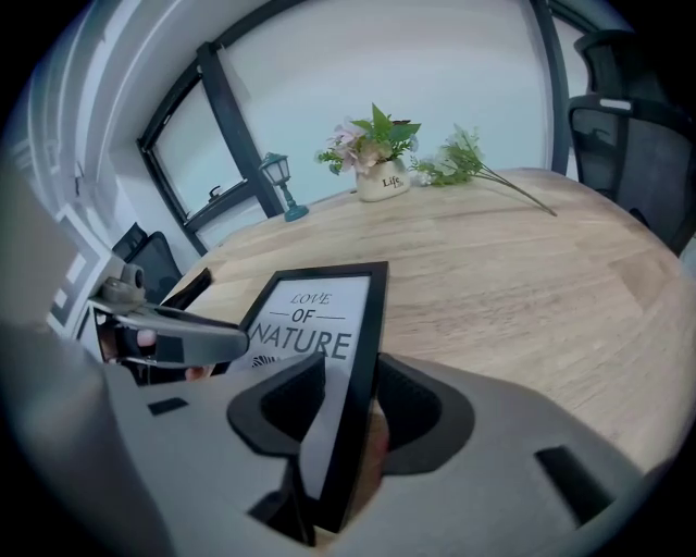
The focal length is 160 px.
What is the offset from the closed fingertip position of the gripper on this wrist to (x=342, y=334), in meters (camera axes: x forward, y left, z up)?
(0.015, -0.001, 0.006)

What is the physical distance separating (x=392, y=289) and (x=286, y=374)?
0.111 meters

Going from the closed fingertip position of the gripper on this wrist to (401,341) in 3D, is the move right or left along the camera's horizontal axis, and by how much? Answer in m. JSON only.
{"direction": "right", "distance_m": 0.044}

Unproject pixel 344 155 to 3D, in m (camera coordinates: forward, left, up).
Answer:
(0.281, 0.012, 0.233)

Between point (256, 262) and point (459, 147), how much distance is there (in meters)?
0.483

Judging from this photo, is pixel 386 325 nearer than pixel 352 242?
Yes

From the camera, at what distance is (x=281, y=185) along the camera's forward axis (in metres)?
0.384

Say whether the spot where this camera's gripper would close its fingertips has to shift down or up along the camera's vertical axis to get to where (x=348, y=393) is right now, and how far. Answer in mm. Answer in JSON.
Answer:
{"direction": "down", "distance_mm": 22}

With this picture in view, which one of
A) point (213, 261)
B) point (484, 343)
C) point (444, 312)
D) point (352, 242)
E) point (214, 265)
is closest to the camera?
point (484, 343)

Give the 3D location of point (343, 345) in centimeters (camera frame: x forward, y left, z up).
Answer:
(11.5, 0.5, -5.3)

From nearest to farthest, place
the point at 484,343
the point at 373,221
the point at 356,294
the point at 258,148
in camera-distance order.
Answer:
the point at 484,343 → the point at 356,294 → the point at 373,221 → the point at 258,148

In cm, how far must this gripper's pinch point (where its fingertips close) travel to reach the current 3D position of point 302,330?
4.6

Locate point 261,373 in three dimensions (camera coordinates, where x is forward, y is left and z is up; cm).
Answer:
(6.7, 4.4, -4.9)

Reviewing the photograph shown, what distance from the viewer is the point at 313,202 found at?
1.681ft

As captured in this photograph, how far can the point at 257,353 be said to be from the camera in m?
0.129

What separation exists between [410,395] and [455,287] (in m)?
0.099

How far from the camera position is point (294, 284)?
0.188 metres

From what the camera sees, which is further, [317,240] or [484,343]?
[317,240]

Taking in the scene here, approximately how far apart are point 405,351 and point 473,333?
5.1 centimetres

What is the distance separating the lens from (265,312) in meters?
0.165

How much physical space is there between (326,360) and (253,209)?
3.515ft

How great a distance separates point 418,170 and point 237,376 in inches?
17.47

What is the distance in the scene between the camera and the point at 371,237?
231 millimetres

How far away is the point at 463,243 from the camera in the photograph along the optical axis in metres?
0.165

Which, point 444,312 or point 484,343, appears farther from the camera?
point 444,312

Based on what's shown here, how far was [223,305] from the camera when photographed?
0.719ft

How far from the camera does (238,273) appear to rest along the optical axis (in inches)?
11.19
